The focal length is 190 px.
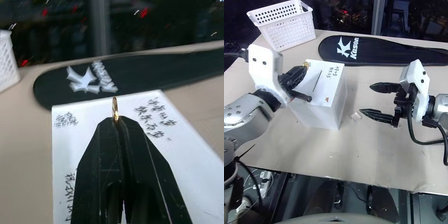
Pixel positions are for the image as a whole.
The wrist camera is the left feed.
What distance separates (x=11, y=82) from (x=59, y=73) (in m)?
0.12

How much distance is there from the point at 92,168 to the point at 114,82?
0.38 m

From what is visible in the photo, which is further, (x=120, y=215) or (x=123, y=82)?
(x=123, y=82)

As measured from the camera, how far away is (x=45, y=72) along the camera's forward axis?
1.559ft

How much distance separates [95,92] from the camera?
39.5 cm

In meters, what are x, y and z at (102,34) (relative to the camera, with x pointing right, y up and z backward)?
(-0.041, 0.351, -0.827)

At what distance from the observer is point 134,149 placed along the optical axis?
67 mm

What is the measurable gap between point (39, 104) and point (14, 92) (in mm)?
118

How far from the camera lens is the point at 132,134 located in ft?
0.25

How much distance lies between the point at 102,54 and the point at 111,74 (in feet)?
1.45

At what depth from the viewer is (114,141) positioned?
7.0 cm

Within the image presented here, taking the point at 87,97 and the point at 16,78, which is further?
the point at 16,78

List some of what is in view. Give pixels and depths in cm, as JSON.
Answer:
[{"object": "gold coin", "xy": [115, 110], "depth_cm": 10.9}]

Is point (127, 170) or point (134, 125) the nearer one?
point (127, 170)

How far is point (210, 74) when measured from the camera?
0.46 meters

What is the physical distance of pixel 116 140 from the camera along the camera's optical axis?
0.07 m

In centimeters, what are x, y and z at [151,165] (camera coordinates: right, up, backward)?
(1.3, -1.8, -6.3)

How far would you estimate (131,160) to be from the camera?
0.206ft
